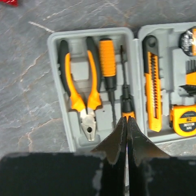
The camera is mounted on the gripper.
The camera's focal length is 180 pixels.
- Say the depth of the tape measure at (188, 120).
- approximately 288 mm
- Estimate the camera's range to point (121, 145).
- approximately 85 mm
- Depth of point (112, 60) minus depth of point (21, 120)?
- approximately -46 mm
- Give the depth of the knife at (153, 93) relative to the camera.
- approximately 278 mm
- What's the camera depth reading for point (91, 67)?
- approximately 276 mm
